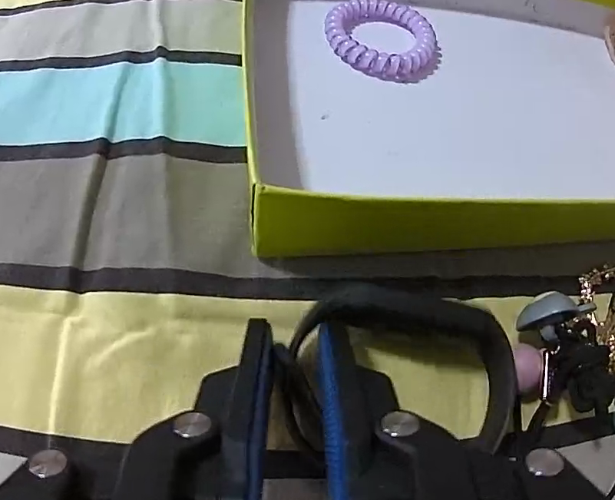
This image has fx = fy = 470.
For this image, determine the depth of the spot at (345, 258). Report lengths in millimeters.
146 mm, roughly.
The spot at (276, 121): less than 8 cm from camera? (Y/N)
N
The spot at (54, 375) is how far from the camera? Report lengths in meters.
0.118 m from the camera.
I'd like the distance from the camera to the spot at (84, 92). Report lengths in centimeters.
Maybe 16.9 cm.
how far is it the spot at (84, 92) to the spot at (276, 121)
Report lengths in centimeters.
Straight line: 8.1 cm.
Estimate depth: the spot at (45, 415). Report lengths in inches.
It's 4.4 in away.
